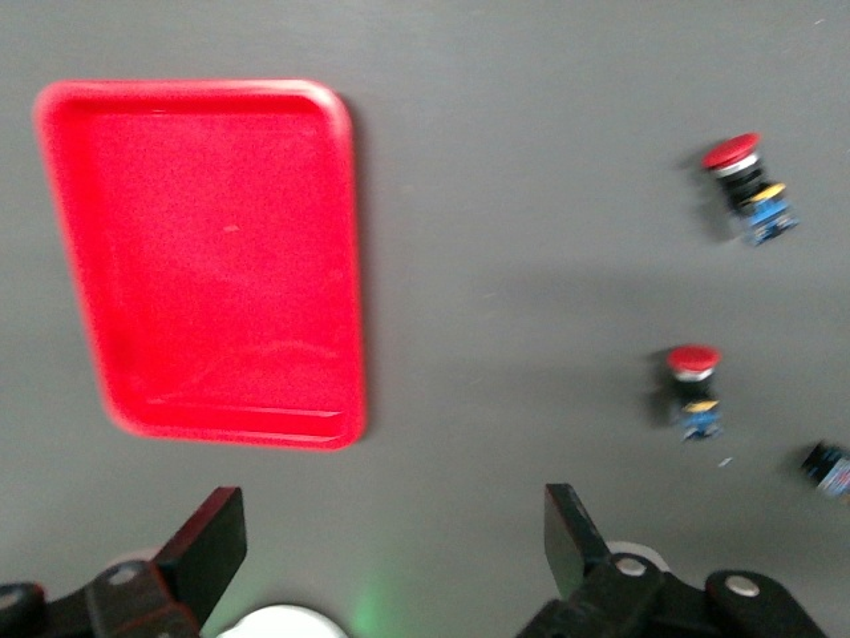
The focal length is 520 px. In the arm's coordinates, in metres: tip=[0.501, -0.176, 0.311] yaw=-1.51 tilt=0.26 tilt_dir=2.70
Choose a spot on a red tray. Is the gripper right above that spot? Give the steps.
Red tray: pixel (205, 192)
Where the gripper would land: (461, 283)
Gap right in the picture: about -0.230 m
Gap up in the picture: about 0.083 m
Picture right, in the arm's axes = (cos(yaw), sin(yaw)) = (cos(-1.51), sin(-1.51)) = (0.061, -0.998)
Picture up, in the arm's axes = (-sin(yaw), cos(yaw)) = (0.998, 0.061)
Move = gap right * picture right + gap up * picture up = -0.230 * (0.061, -0.998) + 0.083 * (0.998, 0.061) = (0.069, 0.235) m
Target = tip + move = (0.501, -0.176) + (0.069, 0.235) = (0.570, 0.059) m
Distance to move = sqrt(0.069^2 + 0.235^2) = 0.245 m
Lined up (within 0.02 m)? 0.245 >= 0.02, so no
